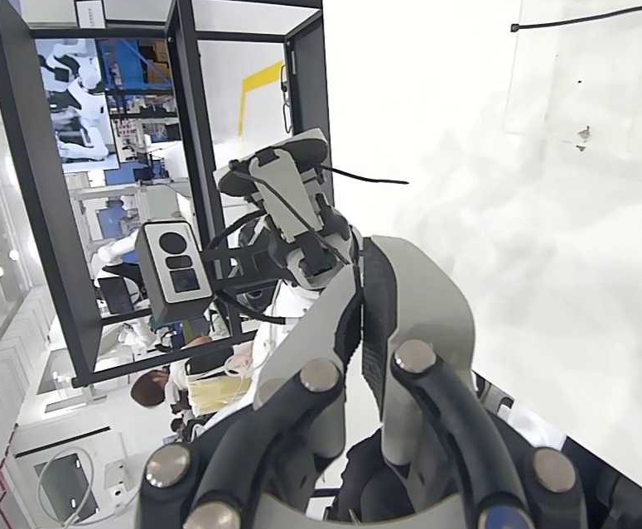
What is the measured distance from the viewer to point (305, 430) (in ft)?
0.258

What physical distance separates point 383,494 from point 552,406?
0.684 metres

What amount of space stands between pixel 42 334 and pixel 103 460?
5.247 ft

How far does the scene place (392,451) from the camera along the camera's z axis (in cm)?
8.9

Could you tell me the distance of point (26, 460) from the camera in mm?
4377

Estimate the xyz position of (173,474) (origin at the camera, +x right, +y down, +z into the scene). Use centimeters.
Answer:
(-2.5, 3.6, 7.2)

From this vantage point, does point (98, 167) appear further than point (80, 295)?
Yes

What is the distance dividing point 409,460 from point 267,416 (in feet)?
0.108

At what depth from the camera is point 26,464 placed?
4.375 meters

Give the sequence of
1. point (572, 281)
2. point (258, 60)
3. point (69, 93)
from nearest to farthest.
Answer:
point (572, 281) → point (258, 60) → point (69, 93)

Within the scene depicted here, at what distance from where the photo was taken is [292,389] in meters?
0.083

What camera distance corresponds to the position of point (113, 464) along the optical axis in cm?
454.9

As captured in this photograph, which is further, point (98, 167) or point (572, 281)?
point (98, 167)

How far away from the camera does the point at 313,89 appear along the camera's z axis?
992 millimetres

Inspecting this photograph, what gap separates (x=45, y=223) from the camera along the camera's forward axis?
818 mm

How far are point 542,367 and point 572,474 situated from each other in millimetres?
315

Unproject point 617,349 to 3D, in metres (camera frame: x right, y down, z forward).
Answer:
(0.213, 0.066, 0.266)
